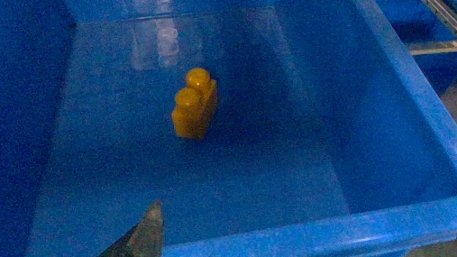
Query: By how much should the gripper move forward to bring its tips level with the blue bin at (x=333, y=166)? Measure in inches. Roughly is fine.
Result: 10 inches
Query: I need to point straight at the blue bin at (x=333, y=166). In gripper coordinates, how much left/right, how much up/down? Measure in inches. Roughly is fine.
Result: right 2 inches; down 6 inches
